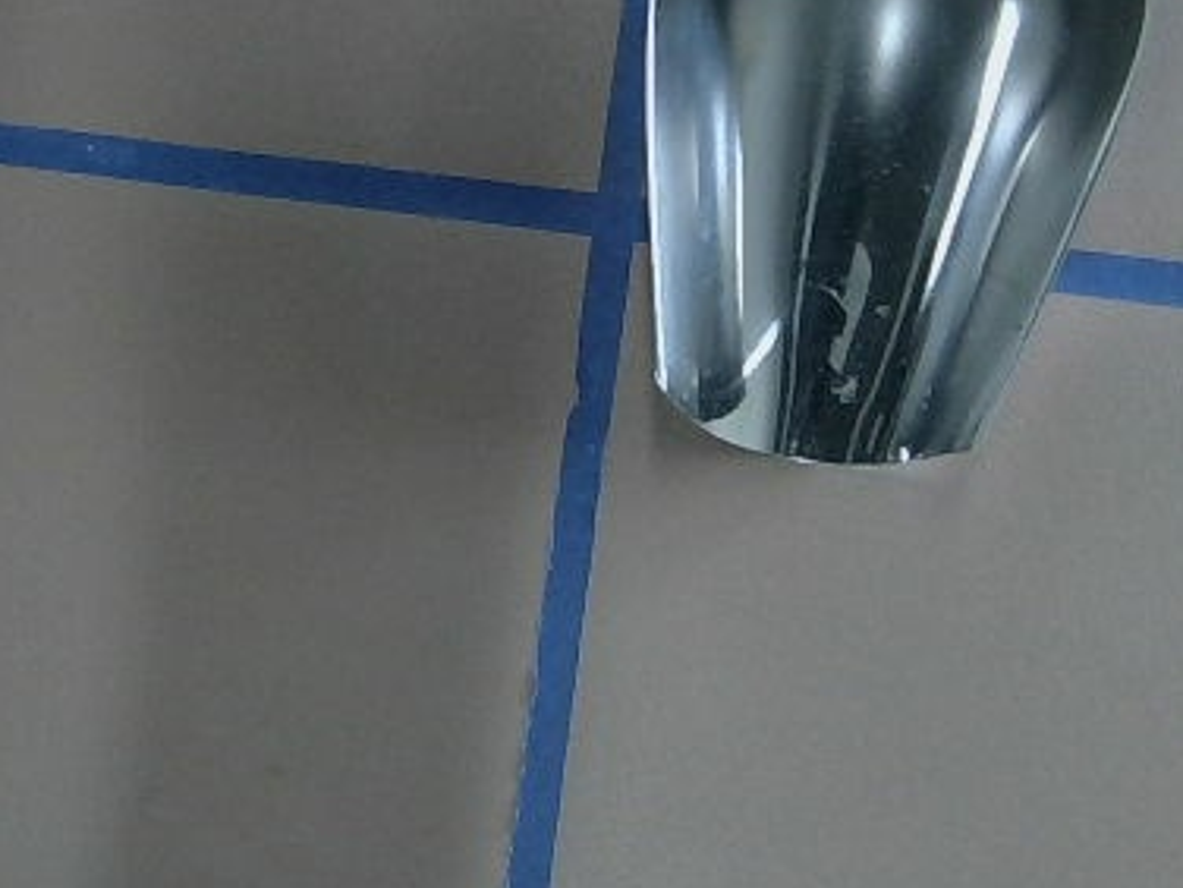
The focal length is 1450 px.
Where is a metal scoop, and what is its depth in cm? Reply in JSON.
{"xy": [898, 11], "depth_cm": 29.6}
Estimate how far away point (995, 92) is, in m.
0.29
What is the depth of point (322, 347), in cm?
34.2
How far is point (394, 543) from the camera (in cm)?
33.9
